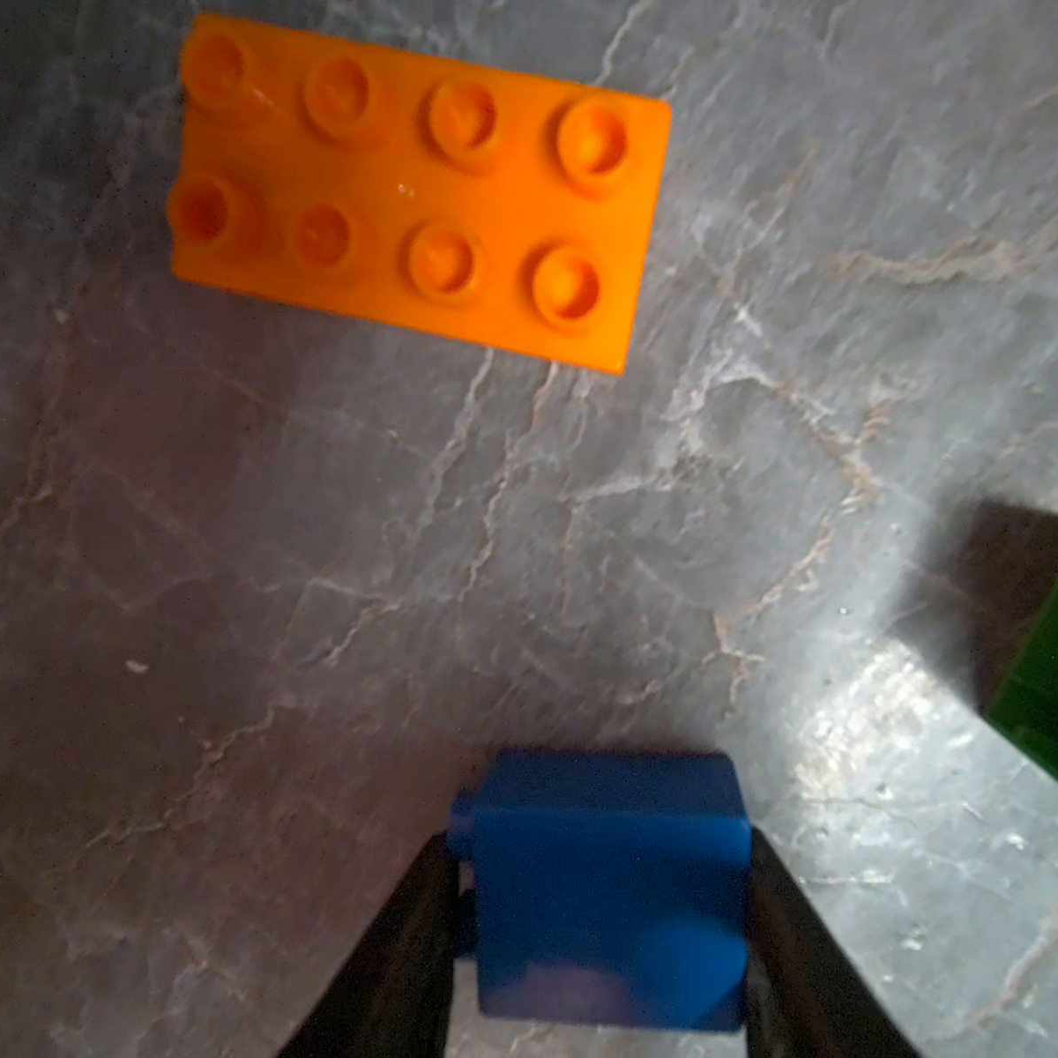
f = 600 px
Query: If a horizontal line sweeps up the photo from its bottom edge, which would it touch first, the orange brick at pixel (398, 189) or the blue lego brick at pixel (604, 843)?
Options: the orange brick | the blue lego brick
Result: the blue lego brick
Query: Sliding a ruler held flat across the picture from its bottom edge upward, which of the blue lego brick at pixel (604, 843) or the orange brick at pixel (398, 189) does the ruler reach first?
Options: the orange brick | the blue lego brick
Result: the blue lego brick
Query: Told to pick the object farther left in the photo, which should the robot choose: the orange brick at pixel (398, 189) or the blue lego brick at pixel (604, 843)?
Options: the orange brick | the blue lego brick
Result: the orange brick
